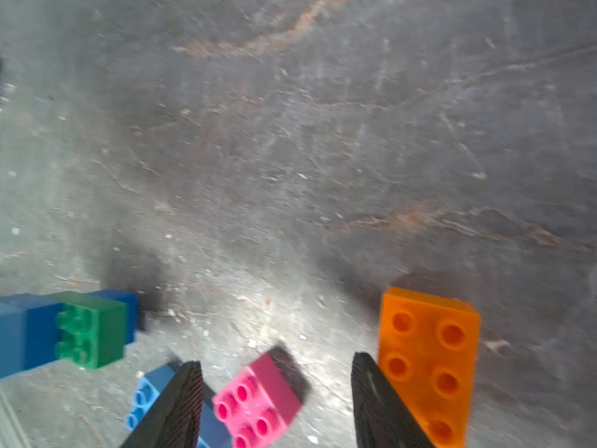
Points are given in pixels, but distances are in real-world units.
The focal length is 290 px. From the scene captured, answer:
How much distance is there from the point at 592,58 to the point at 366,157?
8.1 centimetres

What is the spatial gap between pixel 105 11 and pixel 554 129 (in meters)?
0.311

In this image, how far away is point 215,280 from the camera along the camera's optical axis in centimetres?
17.3

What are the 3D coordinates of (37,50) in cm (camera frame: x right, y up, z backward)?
(-27.3, 16.9, -27.0)

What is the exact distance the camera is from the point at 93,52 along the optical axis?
0.230 meters

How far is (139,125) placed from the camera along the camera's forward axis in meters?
0.204

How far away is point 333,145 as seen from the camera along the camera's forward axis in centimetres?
14.7

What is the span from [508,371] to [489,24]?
0.129 metres

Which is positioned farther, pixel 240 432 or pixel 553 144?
pixel 240 432

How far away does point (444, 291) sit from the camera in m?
0.128

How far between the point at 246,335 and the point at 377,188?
0.342 feet

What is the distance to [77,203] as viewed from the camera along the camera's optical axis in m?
0.233

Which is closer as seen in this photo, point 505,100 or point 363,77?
point 505,100

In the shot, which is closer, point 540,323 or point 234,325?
point 540,323

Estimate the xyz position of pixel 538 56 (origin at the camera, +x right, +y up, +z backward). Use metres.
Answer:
(0.090, 0.059, -0.118)

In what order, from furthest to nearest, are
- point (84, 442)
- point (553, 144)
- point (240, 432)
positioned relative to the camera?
point (84, 442)
point (240, 432)
point (553, 144)

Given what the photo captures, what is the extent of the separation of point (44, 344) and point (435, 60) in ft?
0.801

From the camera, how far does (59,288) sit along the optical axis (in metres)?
0.241

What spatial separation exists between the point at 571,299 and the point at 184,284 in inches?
7.38

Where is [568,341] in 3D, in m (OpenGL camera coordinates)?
(0.096, -0.039, -0.113)

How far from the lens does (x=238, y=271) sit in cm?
16.7

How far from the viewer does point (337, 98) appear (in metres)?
0.147

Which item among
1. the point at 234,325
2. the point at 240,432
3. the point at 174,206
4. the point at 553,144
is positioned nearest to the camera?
the point at 553,144
